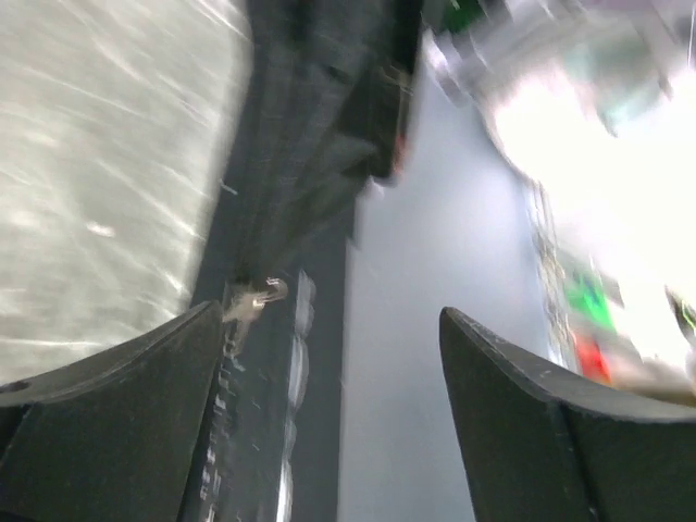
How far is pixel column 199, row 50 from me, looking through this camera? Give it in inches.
17.0 inches
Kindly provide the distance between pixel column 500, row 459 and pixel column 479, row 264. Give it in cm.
54.8 centimetres
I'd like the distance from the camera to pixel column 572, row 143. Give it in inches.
28.6 inches
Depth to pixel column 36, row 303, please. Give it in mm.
279 millimetres
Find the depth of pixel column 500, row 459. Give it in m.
0.087 metres
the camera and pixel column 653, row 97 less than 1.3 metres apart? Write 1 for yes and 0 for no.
1
